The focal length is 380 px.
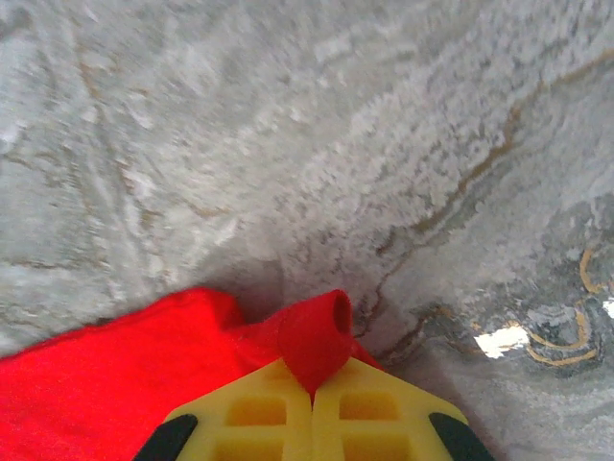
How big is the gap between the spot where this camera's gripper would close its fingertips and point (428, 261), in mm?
48

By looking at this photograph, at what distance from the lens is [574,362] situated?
0.108 m

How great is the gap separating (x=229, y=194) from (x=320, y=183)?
0.034 metres

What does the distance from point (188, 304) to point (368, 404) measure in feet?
0.334

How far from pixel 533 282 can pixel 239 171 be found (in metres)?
0.095

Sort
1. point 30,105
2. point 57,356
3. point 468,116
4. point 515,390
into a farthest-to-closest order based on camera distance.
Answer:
point 57,356 > point 30,105 > point 515,390 > point 468,116

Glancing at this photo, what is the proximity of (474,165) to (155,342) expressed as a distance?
151 mm

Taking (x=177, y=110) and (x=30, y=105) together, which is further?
(x=30, y=105)

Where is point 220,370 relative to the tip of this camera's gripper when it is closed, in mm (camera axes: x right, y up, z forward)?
(-38, -23, 64)

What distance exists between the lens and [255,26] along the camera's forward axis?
4.18 inches

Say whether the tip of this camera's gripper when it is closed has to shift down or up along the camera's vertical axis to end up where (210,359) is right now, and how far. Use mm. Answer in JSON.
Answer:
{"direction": "down", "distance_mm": 19}

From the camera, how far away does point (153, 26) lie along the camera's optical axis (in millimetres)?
118

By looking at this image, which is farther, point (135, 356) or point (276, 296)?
point (135, 356)

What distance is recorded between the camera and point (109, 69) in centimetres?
13.0

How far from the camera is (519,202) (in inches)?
3.85

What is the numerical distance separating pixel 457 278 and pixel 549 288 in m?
0.024

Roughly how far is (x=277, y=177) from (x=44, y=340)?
18.9cm

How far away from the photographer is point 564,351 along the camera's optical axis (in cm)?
10.7

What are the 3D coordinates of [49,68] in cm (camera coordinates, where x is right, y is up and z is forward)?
(-9.8, 6.1, 14.0)

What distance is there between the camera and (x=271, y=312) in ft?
0.469

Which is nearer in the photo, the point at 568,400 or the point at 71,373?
the point at 568,400

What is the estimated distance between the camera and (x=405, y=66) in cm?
9.6

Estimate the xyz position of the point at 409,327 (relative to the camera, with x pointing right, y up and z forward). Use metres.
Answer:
(0.033, -0.032, 0.123)

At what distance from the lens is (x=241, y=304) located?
148 millimetres

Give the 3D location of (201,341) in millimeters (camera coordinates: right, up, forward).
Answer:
(-45, -46, 156)

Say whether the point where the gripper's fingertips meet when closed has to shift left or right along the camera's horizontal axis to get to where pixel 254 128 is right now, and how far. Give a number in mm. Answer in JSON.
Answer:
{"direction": "left", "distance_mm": 18}

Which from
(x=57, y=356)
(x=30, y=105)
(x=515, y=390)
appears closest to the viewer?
(x=515, y=390)
